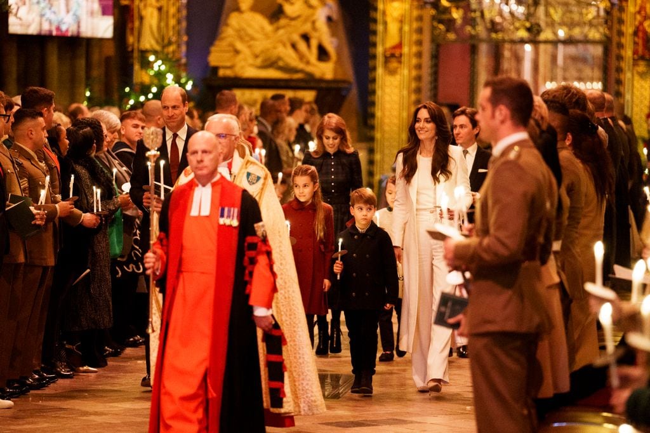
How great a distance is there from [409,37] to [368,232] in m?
15.7

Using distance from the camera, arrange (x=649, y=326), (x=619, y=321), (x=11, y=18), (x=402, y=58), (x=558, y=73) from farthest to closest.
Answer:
1. (x=558, y=73)
2. (x=402, y=58)
3. (x=11, y=18)
4. (x=619, y=321)
5. (x=649, y=326)

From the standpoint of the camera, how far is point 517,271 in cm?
682

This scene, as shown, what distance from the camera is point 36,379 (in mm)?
11844

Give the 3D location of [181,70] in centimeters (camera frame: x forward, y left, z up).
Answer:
(2752, 249, 254)

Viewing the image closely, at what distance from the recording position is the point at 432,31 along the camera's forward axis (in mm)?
27901

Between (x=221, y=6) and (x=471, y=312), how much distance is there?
22375 millimetres

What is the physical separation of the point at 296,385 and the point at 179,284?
1.20m

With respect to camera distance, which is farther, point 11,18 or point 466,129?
point 11,18

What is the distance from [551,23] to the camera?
1086 inches

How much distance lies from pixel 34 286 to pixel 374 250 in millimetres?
2656

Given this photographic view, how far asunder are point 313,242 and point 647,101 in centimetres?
1557

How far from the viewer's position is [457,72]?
113ft

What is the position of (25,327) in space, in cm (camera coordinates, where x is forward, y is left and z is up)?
(1131, 215, -79)

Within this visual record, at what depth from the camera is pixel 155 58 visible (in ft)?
82.6

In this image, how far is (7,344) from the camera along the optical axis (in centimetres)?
1109

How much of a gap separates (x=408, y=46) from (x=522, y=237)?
2132 cm

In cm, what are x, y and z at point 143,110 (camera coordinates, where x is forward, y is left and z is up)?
(1501, 172, 100)

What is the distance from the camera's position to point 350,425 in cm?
1017

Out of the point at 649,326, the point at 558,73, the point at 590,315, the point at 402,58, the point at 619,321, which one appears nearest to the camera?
the point at 649,326

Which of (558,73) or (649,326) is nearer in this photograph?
(649,326)

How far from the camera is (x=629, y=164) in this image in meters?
17.2
